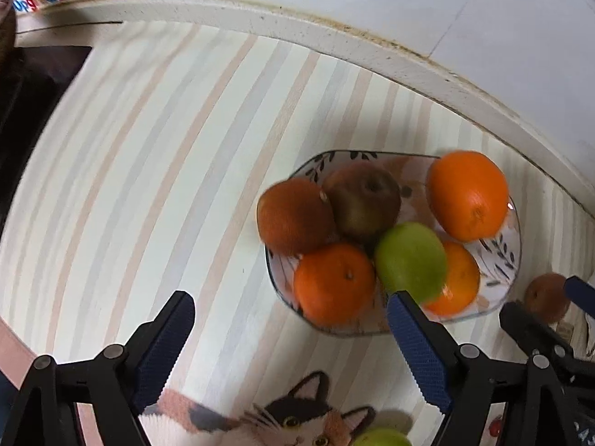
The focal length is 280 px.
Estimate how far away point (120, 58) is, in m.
0.277
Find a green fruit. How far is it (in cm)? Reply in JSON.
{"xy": [410, 257], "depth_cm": 16.9}
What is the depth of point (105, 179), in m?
0.246
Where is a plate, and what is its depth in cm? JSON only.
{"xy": [496, 255], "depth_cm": 24.3}
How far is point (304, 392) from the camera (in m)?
0.220
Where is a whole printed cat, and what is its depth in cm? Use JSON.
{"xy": [293, 434], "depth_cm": 20.9}
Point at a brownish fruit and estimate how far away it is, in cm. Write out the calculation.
Position in the image: (296, 222)
Edges: (283, 181), (304, 253)
Apparent size = √((304 - 283)² + (253 - 181)²) = 75 px
Actual size ≈ 5.0 cm
Depth = focal length · actual size / apparent size = 280 · 5.0 / 75 = 18.7 cm
